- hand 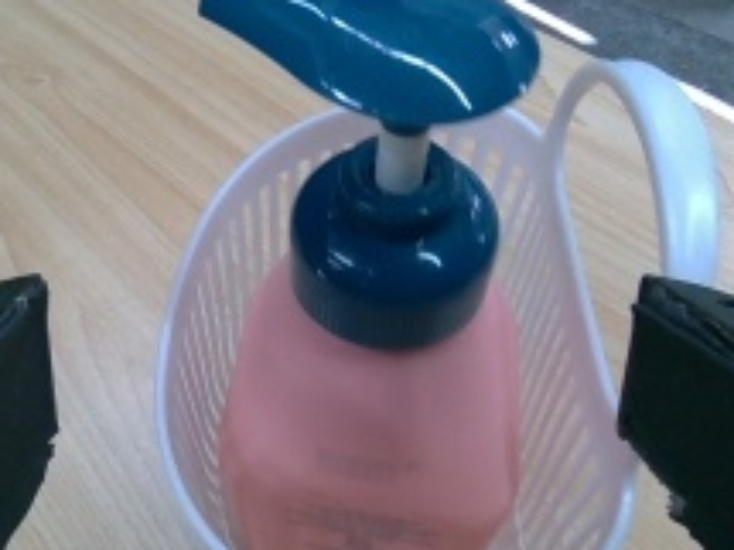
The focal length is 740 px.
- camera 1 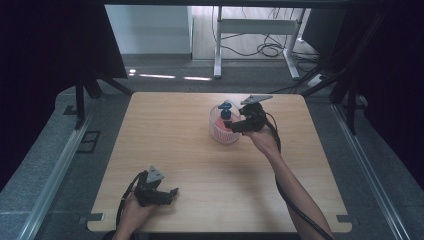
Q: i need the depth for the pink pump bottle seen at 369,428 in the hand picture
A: 14.5cm
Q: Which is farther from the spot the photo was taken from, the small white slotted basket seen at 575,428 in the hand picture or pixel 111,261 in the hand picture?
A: pixel 111,261 in the hand picture
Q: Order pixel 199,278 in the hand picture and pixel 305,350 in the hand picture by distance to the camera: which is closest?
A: pixel 305,350 in the hand picture
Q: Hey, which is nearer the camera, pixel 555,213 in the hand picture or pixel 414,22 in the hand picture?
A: pixel 414,22 in the hand picture
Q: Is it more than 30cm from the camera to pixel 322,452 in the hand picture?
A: no
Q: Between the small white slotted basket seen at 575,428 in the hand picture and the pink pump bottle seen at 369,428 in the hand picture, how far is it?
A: 5.3cm
